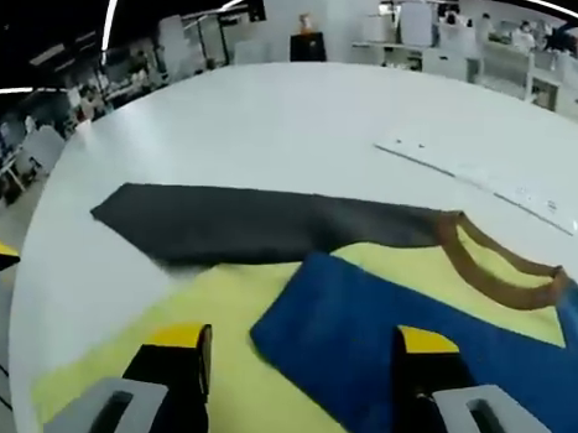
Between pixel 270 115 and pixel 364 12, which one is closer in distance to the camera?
pixel 270 115

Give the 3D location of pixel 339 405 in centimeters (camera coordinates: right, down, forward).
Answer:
(2.7, 10.6, 11.7)

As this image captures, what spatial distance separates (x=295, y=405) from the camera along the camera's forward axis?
0.404 feet

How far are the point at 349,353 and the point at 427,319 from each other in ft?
0.182

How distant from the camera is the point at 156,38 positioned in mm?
3968

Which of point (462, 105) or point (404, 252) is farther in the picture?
point (462, 105)

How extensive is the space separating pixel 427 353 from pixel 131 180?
469 millimetres

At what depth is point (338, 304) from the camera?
16.6 centimetres

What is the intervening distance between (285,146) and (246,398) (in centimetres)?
33.3

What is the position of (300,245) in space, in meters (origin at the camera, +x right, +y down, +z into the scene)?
(0.009, 0.024, 0.218)

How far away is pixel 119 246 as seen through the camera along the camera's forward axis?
263 millimetres

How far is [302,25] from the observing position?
2175 millimetres

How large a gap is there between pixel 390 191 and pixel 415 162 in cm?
7.5

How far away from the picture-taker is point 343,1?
2.051 metres

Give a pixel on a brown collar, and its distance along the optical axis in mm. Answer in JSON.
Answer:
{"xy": [499, 266], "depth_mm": 160}

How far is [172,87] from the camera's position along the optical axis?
1340 millimetres

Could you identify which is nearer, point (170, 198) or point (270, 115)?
point (170, 198)

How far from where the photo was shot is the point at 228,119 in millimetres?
539
